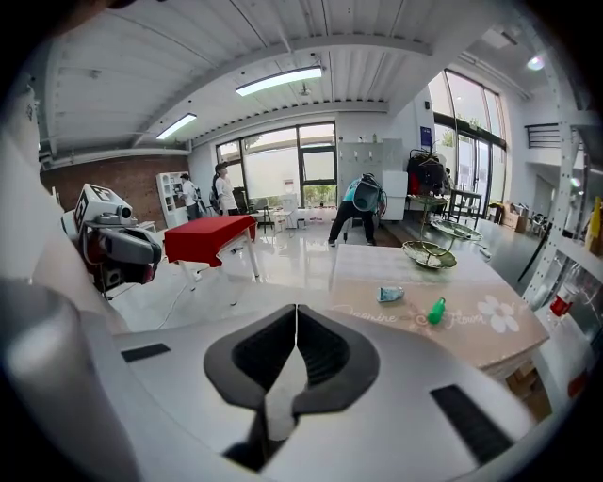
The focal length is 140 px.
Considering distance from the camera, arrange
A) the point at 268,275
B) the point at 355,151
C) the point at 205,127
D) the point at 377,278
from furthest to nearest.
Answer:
the point at 205,127, the point at 355,151, the point at 268,275, the point at 377,278

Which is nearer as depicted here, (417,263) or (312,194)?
(417,263)

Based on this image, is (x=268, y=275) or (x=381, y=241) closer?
(x=268, y=275)

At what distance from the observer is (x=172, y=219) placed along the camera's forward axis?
3179 mm

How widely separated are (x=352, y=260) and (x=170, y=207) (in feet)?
16.003

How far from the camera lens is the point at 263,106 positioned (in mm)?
2471

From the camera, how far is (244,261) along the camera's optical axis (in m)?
2.158

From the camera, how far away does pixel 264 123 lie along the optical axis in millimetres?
2987

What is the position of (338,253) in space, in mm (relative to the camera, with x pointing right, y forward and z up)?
(184, 652, -78)

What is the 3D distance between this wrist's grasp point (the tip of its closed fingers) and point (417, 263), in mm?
626

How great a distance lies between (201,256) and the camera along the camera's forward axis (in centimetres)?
106.9

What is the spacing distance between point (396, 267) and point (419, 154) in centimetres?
329.3

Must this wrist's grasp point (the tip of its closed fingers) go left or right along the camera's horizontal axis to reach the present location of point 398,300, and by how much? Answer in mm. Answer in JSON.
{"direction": "right", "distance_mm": 297}

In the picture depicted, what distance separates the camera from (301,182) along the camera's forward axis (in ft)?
11.835

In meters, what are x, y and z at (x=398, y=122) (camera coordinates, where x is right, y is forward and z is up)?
(2.209, 2.290, 2.562)

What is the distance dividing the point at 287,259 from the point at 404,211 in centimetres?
290.3

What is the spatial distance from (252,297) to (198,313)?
588 millimetres

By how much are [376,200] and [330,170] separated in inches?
75.80

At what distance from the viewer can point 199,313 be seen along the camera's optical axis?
1169mm

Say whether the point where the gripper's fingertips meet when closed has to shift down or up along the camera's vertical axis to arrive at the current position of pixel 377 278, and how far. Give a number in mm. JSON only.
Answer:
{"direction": "down", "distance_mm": 94}

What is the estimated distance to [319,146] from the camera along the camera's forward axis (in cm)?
317.7

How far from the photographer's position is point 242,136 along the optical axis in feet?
11.292

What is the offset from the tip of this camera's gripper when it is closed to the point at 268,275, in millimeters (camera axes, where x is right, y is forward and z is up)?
(-385, 1676, -442)

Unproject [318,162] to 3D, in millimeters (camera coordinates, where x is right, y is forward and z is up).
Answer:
(495, 3357, 1897)

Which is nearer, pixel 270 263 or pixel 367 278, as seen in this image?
pixel 367 278

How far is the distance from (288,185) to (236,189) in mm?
1653

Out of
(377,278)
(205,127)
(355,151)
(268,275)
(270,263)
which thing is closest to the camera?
(377,278)
